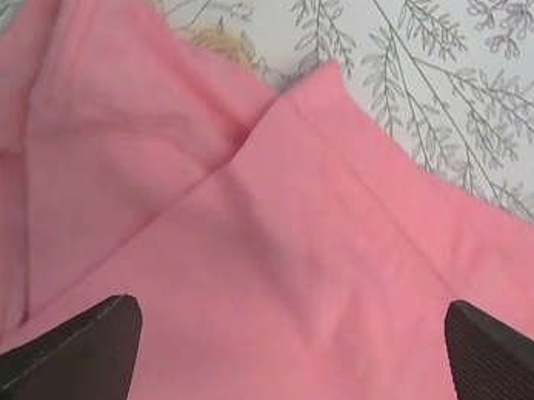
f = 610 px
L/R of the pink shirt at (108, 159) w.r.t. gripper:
Left.
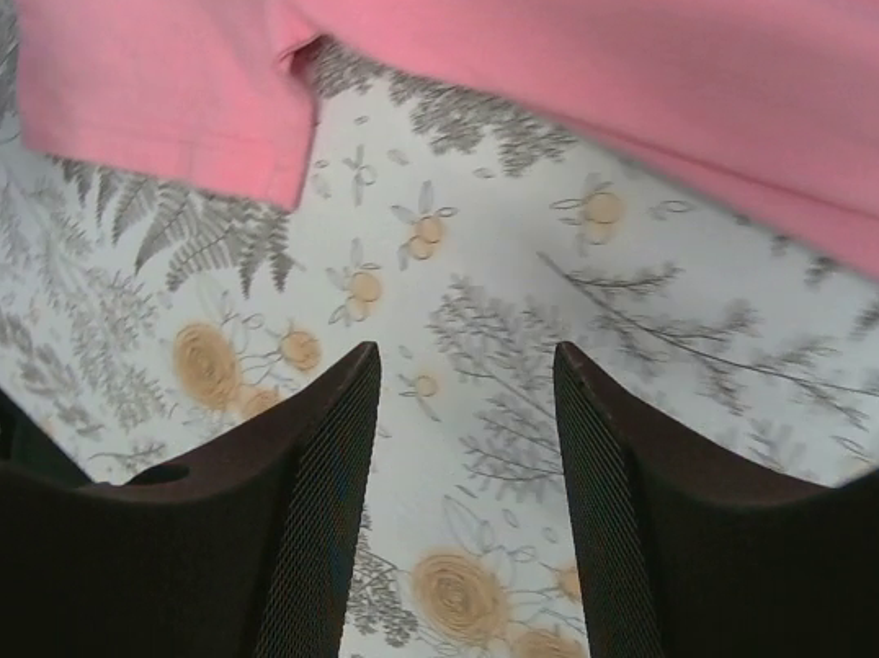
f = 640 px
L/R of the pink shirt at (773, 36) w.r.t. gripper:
Right.
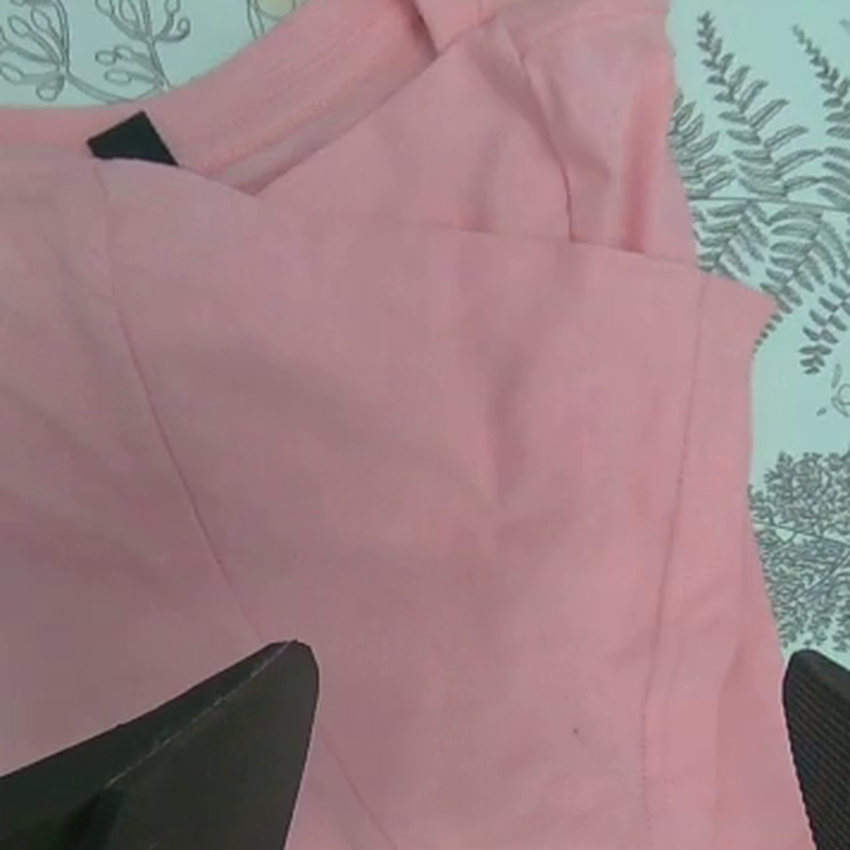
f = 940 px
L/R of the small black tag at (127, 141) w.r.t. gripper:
Left.
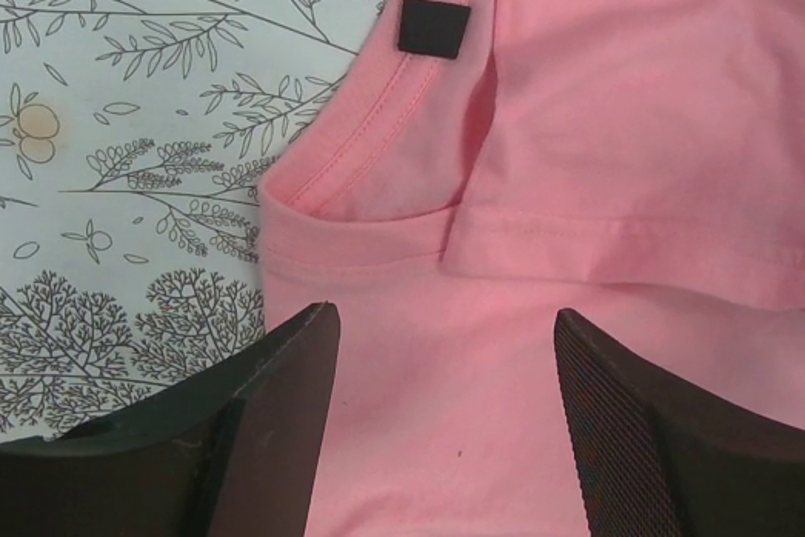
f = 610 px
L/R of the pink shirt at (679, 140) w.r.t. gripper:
Right.
